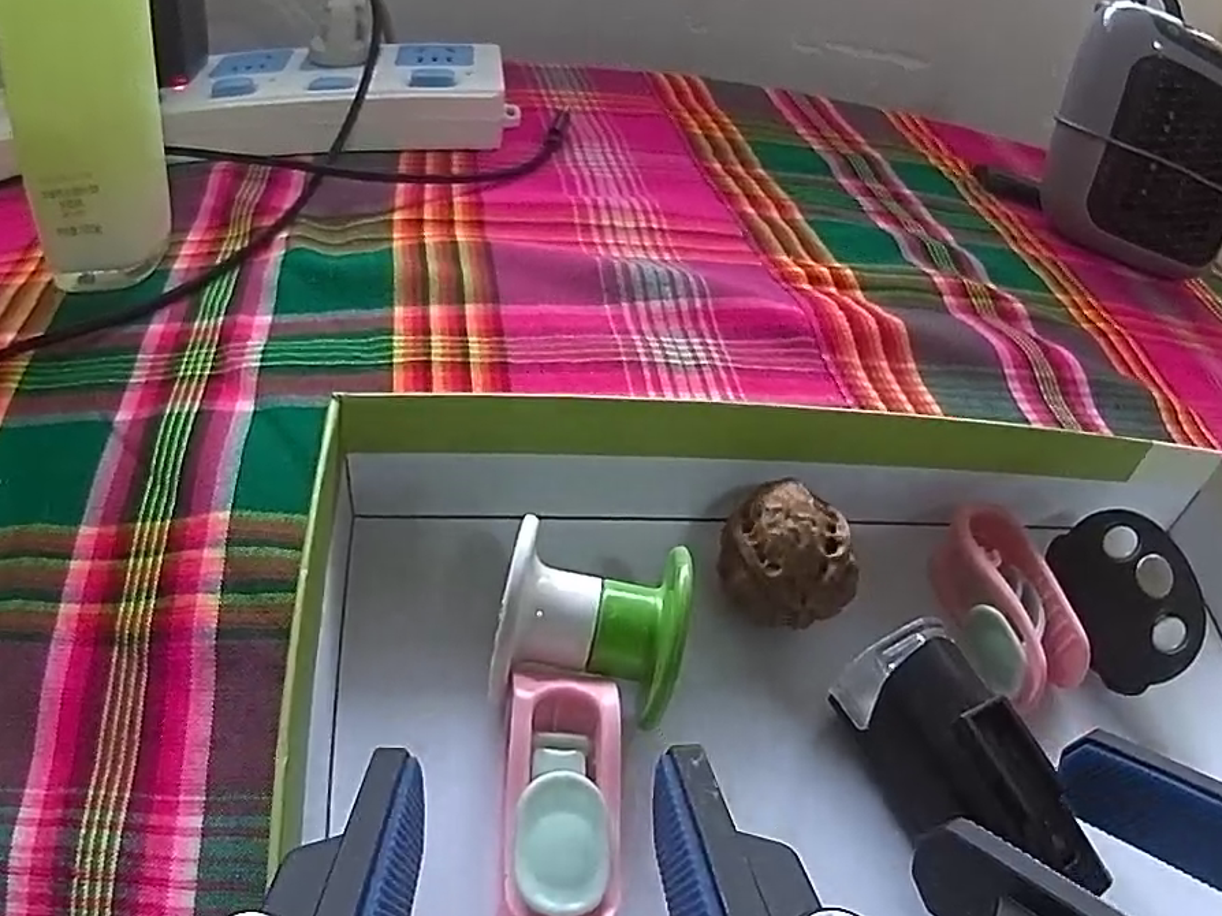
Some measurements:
What's the grasp width for the walnut seen at (782, 550) in millimetres?
Answer:
Approximately 29 millimeters
Tell me how far it is between the walnut seen at (782, 550) and the pink clip seen at (987, 557). In millimetres, please.
Answer:
Approximately 56 millimeters
depth from camera for the walnut seen at (782, 550)
In millimetres, please.
Answer:
Approximately 158 millimeters
